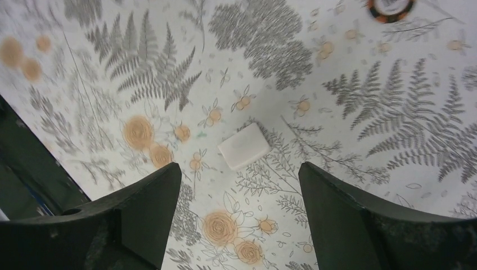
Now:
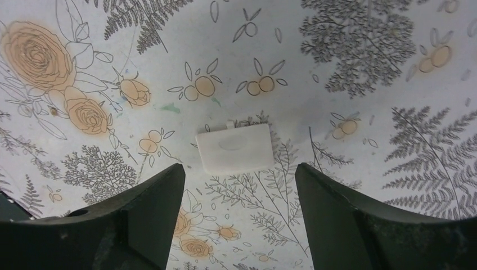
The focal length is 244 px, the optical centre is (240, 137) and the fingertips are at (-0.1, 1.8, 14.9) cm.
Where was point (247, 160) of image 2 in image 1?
[251, 150]
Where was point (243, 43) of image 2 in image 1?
[226, 85]
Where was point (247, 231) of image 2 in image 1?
[280, 219]
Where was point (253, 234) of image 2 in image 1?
[286, 221]
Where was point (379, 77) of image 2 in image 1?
[302, 71]
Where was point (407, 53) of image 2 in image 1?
[309, 54]
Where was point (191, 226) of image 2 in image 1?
[238, 228]
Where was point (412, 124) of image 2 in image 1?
[341, 87]
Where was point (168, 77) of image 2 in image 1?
[196, 117]
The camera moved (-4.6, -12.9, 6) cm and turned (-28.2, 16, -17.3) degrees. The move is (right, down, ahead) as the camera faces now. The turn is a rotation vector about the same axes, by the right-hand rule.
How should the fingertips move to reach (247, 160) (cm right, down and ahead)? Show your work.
In image 1: (251, 150)
Lens distortion: small
With the camera's turn undone = (251, 150) rotated by (28.2, -16, 17.3) degrees = (194, 14)
Shift in y = 14 − 160 = -146 px
Pixels from centre = 14 − 137 = -123 px
Depth = (focal length × move down − pixels from centre × move ahead) / shift = (244 × (-12.9) − (-123) × 6) / (-146) = (-3147.6 − (-738)) / (-146) = -2409.6 / (-146) = 16.5 cm
Right of the camera = (x − centre x) × depth / focal length = (247 − 240) × 16.5 / 244 = 0.5 cm
Down from the camera = (y − centre y) × depth / focal length = (160 − 137) × 16.5 / 244 = 1.6 cm
Offset = (right, down, depth) − fingertips = (0.5, 1.6, 16.5) − (-0.1, 1.8, 14.9) = (0.6, -0.2, 1.6) cm
Between the fingers? maybe
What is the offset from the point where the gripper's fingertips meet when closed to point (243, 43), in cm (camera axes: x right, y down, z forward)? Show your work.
In image 1: (226, 85)
Lens distortion: small
With the camera's turn undone = (226, 85) rotated by (28.2, -16, 17.3) degrees = (185, -92)
Shift in y = -92 − 43 = -135 px
Pixels from centre = -92 − 137 = -229 px
Depth = (focal length × move down − pixels from centre × move ahead) / shift = (244 × (-12.9) − (-229) × 6) / (-135) = (-3147.6 − (-1374)) / (-135) = -1773.6 / (-135) = 13.1 cm
Right of the camera = (x − centre x) × depth / focal length = (243 − 240) × 13.1 / 244 = 0.2 cm
Down from the camera = (y − centre y) × depth / focal length = (43 − 137) × 13.1 / 244 = -5.0 cm
Offset = (right, down, depth) − fingertips = (0.2, -5.0, 13.1) − (-0.1, 1.8, 14.9) = (0.3, -6.8, -1.8) cm
Between the fingers? no
